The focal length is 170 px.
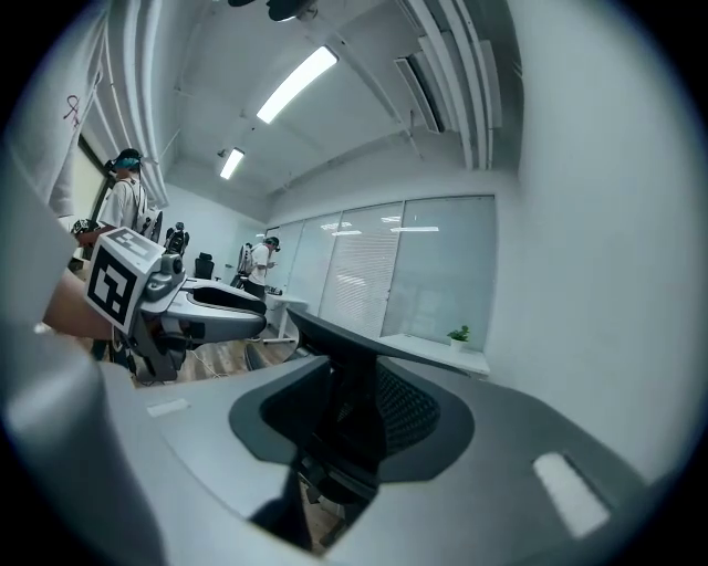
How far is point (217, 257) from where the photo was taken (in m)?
3.810

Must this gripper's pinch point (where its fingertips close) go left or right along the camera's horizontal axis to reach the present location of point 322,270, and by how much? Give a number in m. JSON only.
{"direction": "left", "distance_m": 0.606}

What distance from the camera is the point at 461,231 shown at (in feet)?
5.732

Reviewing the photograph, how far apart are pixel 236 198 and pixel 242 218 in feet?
2.017

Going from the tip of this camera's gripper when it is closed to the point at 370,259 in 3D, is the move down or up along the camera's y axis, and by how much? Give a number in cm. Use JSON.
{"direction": "up", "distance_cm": 34.9}

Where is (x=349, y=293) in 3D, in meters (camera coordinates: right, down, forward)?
(-0.114, 0.217, 2.531)

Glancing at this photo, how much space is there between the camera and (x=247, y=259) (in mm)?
2318

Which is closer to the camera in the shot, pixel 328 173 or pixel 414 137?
pixel 414 137

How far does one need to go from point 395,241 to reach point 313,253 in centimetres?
168.5

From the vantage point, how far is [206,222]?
135.15 inches

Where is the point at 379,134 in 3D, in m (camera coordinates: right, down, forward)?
(0.387, -2.394, 2.230)

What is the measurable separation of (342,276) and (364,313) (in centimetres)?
71.3

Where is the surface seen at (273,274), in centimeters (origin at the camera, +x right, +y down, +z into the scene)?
(-209.3, -11.7, 397.5)

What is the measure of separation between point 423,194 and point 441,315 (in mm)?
1635

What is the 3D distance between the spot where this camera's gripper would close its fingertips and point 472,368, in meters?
1.385

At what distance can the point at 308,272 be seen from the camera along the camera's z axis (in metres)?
3.190

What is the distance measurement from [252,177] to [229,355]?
4388 mm

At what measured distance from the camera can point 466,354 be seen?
1.347 meters

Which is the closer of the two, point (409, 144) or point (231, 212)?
point (409, 144)

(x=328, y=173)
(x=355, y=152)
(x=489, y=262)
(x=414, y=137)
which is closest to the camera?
(x=489, y=262)

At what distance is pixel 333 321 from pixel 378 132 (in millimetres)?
3188

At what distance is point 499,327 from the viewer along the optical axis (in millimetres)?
1340

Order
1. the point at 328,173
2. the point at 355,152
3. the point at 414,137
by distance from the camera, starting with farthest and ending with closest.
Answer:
the point at 328,173 → the point at 355,152 → the point at 414,137

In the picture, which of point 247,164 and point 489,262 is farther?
point 247,164

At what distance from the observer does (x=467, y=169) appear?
1759mm

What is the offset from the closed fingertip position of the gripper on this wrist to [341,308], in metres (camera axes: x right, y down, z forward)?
(-0.229, 0.409, 2.452)

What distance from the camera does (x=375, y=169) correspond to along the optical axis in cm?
266.3
